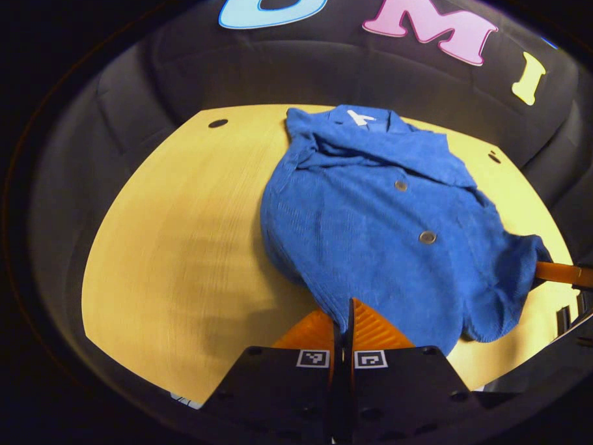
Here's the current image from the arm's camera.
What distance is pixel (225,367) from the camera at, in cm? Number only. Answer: 16.0
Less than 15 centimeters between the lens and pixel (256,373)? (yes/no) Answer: yes
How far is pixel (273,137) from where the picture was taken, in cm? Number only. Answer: 41.7
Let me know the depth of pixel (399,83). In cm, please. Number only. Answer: 40.5
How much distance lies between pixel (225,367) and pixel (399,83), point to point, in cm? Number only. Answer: 74.9
